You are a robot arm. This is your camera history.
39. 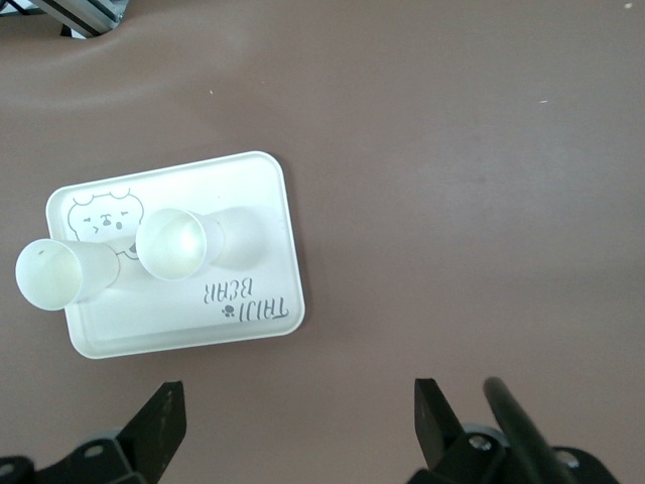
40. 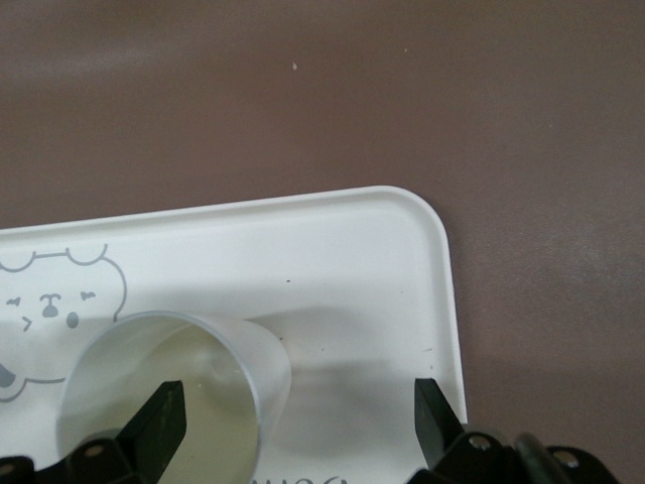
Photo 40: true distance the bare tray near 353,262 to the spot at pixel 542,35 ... 16.1 cm
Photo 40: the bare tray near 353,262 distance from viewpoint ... 21.0 cm
